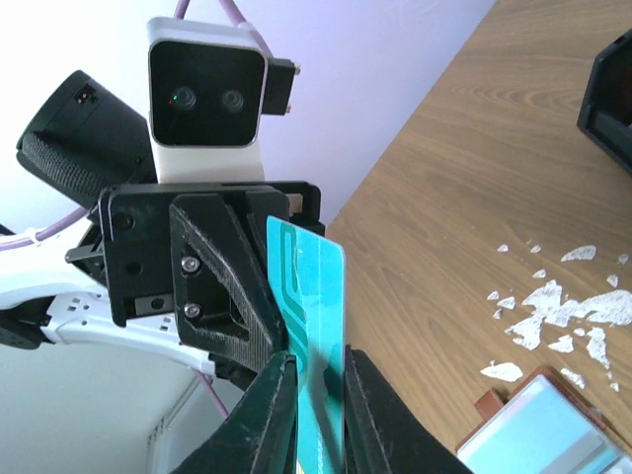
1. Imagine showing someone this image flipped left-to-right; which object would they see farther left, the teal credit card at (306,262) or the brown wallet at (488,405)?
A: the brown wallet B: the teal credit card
A
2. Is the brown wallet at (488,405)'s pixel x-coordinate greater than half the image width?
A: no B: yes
B
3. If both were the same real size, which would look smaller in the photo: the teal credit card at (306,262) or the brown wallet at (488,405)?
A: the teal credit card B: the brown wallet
B
